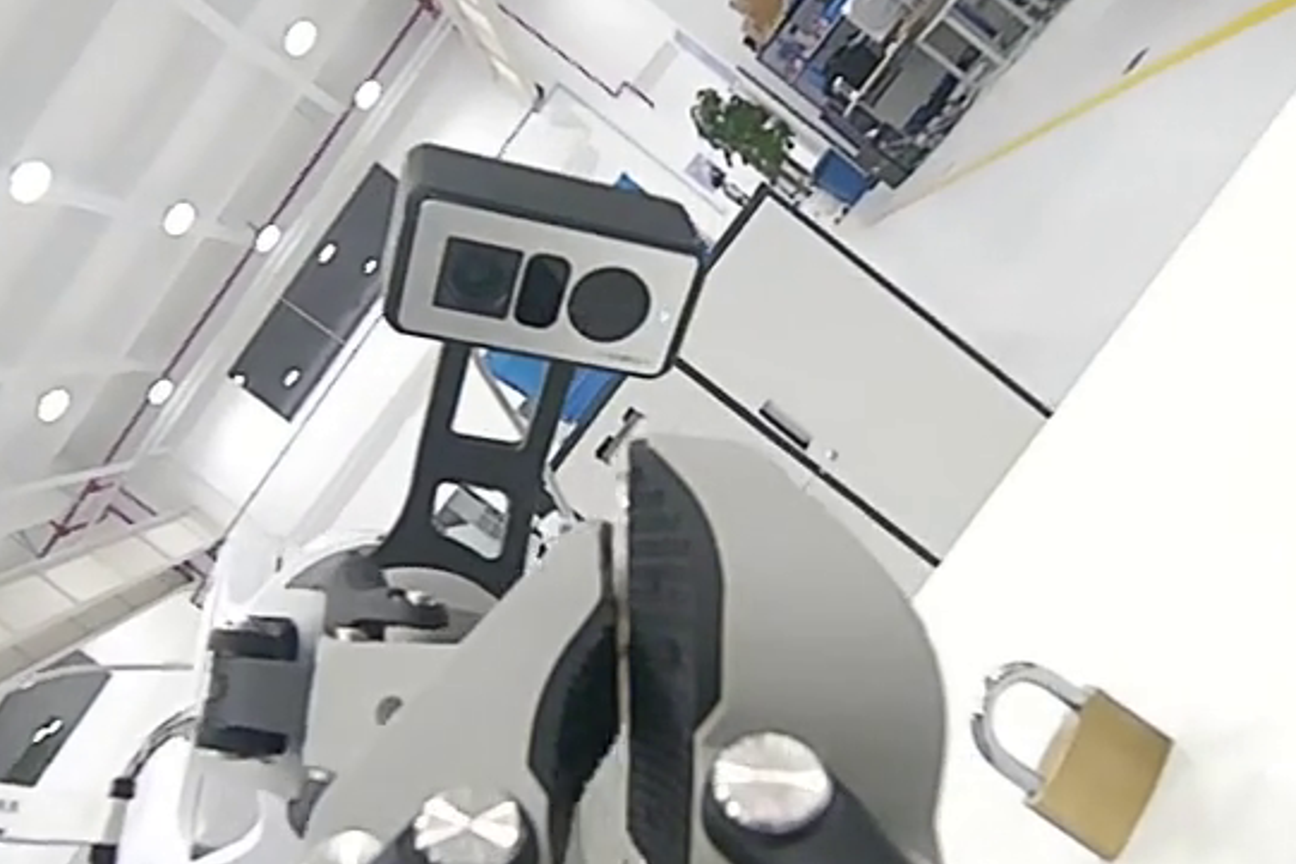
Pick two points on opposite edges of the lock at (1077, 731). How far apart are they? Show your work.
Physical span ≈ 4.3 cm
Opposite edges: (1028, 805), (1104, 692)
Span in the image = sqrt((1104 - 1028)^2 + (805 - 692)^2) = 136 px
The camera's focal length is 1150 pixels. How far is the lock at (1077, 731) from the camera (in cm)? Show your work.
Distance = focal length * physical span / span in the image = 1150 * 4.3 / 136 = 36.4 cm
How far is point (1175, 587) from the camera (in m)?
0.410
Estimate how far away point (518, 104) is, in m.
6.473
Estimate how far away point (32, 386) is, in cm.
582.6
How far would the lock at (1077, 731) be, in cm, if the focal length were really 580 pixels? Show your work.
Distance = focal length * physical span / span in the image = 580 * 4.3 / 136 = 18.3 cm
